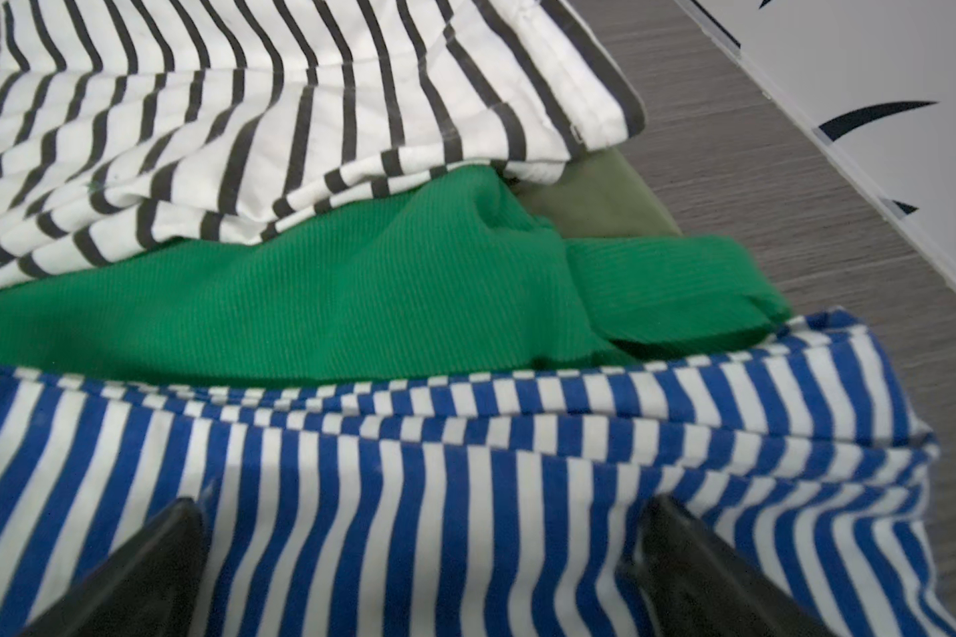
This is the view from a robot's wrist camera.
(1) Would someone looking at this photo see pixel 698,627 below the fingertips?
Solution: Yes.
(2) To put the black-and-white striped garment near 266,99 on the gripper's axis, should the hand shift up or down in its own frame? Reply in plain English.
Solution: Move the gripper up.
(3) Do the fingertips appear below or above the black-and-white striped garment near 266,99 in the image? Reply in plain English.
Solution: In the image, the fingertips are below the black-and-white striped garment near 266,99.
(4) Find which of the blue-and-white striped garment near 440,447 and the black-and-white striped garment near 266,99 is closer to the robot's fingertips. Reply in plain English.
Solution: The closer one is the blue-and-white striped garment.
